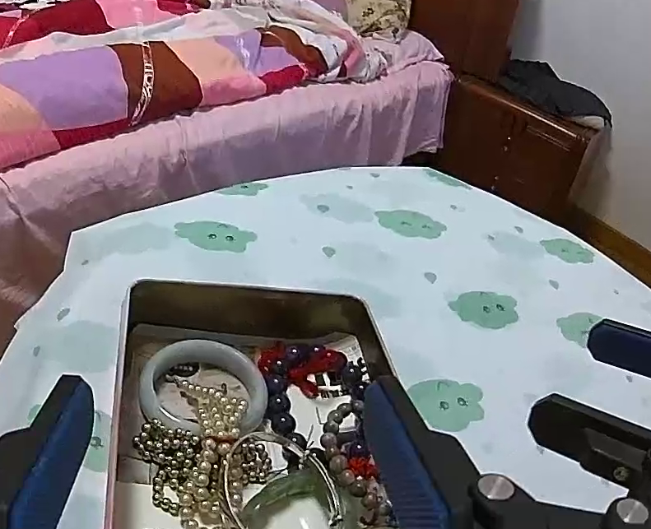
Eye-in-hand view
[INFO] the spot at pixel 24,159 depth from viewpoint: 71.1 cm
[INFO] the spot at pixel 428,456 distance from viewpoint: 9.0 cm
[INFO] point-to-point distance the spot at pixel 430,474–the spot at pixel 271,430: 20.0 cm
